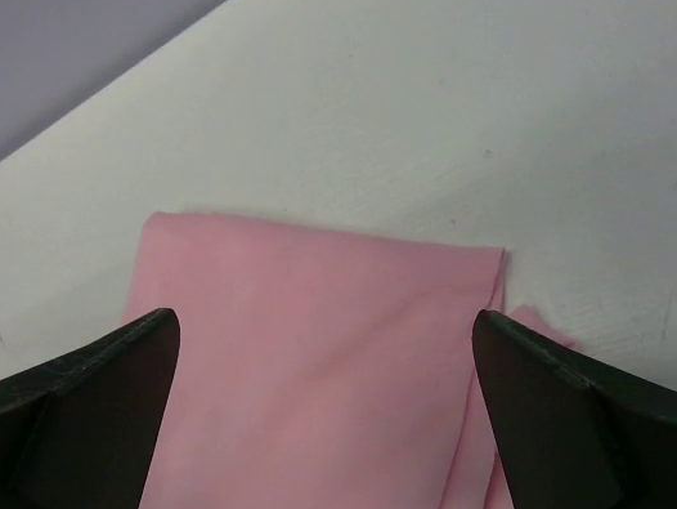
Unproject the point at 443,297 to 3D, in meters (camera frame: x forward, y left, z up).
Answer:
(0.254, -0.052, -0.021)

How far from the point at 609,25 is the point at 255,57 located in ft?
0.737

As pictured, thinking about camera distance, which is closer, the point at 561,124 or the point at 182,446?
the point at 561,124

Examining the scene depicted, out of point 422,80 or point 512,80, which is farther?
point 422,80

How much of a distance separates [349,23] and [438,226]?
15.5cm

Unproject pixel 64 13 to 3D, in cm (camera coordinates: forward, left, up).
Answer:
(38.2, 21.2, 18.7)

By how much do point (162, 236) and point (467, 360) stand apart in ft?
0.758

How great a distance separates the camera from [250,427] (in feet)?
0.948

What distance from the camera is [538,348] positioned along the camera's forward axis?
10.7 centimetres

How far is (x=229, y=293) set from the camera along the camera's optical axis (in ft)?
1.047

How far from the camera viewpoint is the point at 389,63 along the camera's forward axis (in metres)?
0.304

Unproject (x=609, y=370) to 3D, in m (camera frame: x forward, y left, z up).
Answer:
(0.095, -0.051, -0.022)

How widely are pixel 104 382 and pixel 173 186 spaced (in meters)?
0.288

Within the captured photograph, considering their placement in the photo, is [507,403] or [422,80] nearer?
[507,403]

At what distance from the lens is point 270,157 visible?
13.00 inches

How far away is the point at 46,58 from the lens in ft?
1.369

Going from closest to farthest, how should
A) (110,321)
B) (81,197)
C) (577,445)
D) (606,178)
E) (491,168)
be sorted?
(577,445) → (606,178) → (491,168) → (110,321) → (81,197)

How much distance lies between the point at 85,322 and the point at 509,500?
317 mm

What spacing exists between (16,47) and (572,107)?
417 millimetres

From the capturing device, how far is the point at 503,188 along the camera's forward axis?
0.828 ft

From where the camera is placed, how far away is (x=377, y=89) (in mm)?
303

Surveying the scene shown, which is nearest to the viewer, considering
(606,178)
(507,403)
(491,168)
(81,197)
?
(507,403)

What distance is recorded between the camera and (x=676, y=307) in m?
0.207
